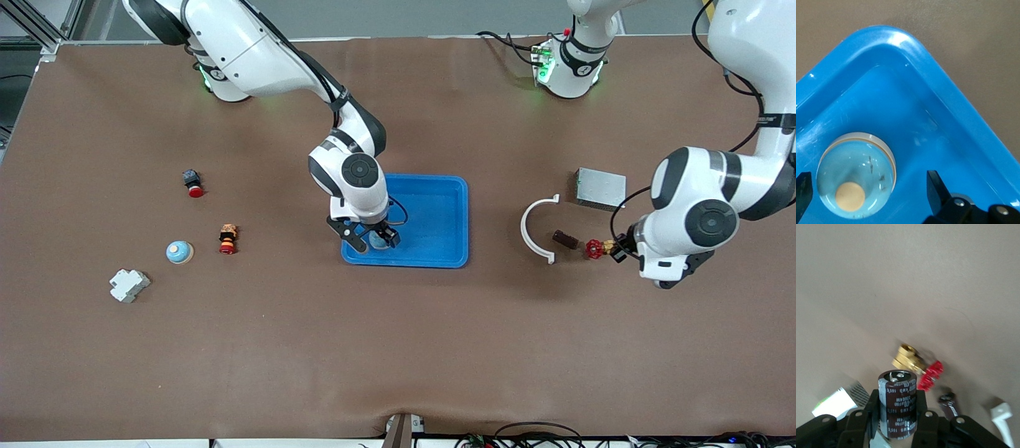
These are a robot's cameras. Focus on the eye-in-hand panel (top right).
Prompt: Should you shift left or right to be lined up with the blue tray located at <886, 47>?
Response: Going by the photo, right.

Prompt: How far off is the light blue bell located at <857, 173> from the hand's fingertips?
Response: Distance is 1.4 in.

